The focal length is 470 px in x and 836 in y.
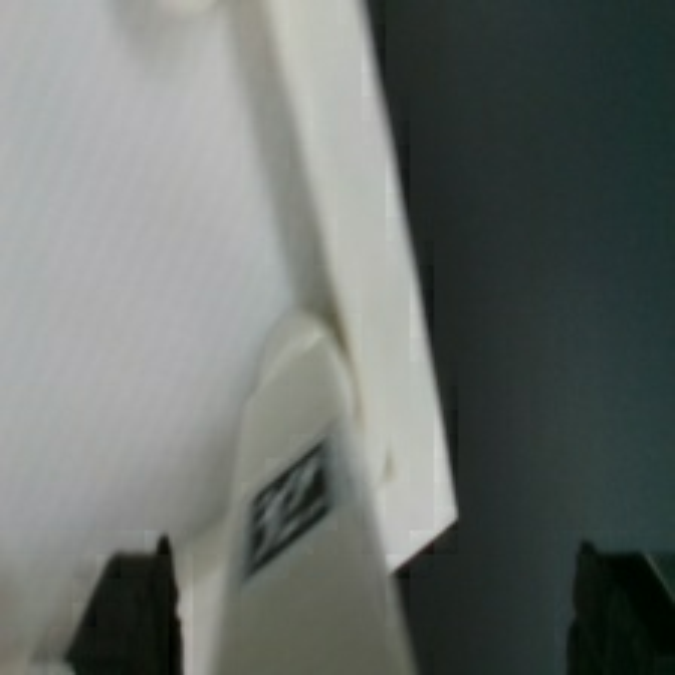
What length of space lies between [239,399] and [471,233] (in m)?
0.103

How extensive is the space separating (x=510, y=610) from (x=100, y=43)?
218mm

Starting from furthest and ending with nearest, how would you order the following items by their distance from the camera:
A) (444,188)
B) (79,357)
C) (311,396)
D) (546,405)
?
(546,405), (444,188), (79,357), (311,396)

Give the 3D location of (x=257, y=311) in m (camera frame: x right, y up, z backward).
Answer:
(-0.032, 0.004, -0.182)

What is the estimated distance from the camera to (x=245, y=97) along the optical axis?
17.2 cm

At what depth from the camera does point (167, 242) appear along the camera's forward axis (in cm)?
17.3

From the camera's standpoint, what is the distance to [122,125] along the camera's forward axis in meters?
0.165

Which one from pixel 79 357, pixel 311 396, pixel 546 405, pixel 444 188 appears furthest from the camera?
pixel 546 405

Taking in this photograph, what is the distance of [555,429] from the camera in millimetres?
221

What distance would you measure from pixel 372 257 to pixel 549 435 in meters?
0.111

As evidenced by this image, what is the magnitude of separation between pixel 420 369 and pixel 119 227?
0.111 m

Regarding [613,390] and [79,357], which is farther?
[613,390]

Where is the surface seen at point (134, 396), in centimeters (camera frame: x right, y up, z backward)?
(-7.7, -1.3, -17.7)

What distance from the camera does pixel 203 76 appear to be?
16.9 cm

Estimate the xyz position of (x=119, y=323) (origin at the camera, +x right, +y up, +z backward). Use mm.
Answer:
(-81, 2, -173)

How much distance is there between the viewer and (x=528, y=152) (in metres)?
0.202

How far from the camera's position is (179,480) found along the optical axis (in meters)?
0.184

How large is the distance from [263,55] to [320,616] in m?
0.125

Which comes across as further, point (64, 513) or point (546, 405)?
point (546, 405)

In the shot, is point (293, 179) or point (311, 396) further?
point (293, 179)

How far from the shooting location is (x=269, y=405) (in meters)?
0.140

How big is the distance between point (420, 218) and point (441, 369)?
3.8 centimetres

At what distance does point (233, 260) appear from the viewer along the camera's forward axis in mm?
178
